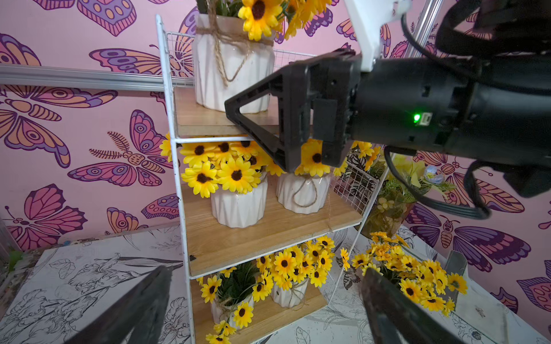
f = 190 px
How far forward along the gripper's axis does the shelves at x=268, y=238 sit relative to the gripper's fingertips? 15.0 centimeters.
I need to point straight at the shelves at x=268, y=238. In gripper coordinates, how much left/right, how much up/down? 0.3 centimeters right, 12.8 centimeters down.
